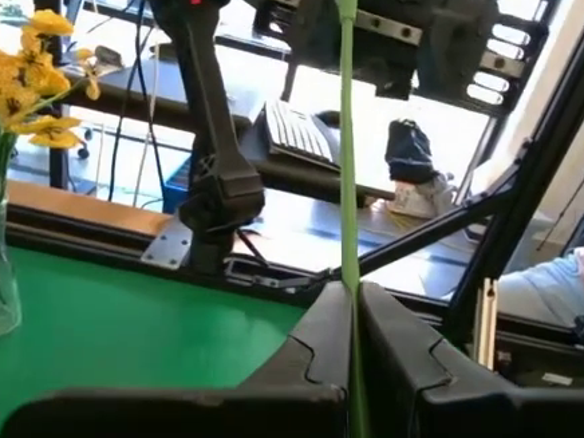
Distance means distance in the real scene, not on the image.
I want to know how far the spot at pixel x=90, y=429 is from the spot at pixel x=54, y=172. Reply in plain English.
Close to 234.8 cm.
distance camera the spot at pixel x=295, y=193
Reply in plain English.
The spot at pixel x=295, y=193 sits about 94.0 cm away.
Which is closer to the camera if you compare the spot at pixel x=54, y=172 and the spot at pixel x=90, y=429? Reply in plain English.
The spot at pixel x=90, y=429 sits closer.
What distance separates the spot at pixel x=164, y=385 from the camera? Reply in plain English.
The depth is 43.7 cm.
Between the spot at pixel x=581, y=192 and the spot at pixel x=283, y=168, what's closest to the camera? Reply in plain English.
That would be the spot at pixel x=283, y=168.
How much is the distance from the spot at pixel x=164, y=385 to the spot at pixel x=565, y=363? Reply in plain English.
Around 57.1 cm, point to point.
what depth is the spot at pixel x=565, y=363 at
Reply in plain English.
Its depth is about 62.1 cm.
